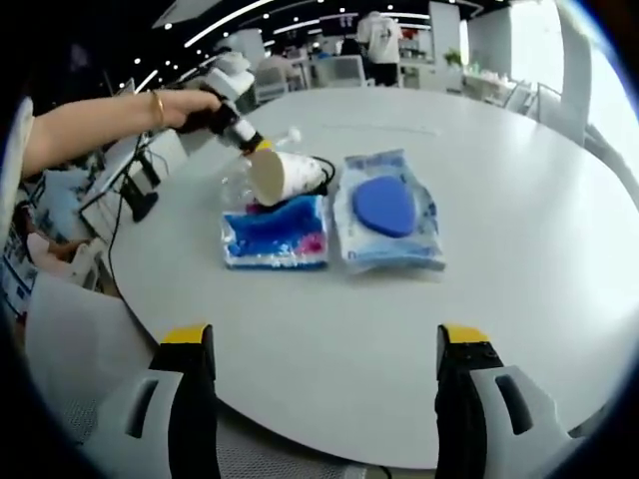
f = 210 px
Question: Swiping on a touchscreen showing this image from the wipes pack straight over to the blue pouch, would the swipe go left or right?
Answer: left

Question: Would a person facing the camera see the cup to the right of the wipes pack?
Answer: yes

